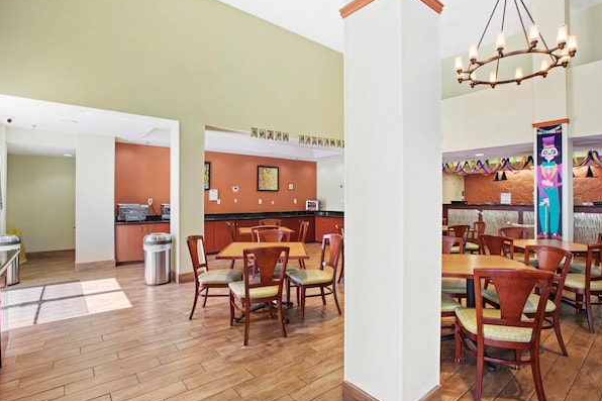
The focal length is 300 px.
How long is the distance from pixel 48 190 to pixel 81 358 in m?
6.56

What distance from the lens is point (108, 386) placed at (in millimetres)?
2201

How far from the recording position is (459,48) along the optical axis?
6889 millimetres

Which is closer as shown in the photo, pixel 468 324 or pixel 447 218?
pixel 468 324

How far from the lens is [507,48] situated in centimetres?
666

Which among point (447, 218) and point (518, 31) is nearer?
point (518, 31)

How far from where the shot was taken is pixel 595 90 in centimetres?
494

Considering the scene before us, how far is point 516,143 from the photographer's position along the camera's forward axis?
596cm

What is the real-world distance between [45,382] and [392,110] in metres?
3.12

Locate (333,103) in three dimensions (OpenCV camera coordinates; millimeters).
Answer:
(754, -2212, 6760)

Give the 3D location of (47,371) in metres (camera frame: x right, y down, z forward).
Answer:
(-2.02, 1.36, 2.41)

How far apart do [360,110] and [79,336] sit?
342 centimetres

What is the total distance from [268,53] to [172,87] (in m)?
2.02

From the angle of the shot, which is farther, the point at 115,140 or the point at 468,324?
the point at 115,140

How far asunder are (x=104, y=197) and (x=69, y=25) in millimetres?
3106

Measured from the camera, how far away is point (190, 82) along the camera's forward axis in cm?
485

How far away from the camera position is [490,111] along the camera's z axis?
6360mm

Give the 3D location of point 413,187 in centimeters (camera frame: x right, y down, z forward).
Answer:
(64, -7, 167)

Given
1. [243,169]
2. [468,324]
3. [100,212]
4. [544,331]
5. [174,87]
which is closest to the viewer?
[468,324]

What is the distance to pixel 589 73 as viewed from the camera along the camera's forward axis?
501 centimetres

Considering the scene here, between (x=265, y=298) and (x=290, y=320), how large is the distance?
0.64 m

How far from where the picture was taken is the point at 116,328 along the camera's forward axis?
3.18m

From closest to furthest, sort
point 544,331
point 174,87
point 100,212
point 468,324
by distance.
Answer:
point 468,324
point 544,331
point 174,87
point 100,212
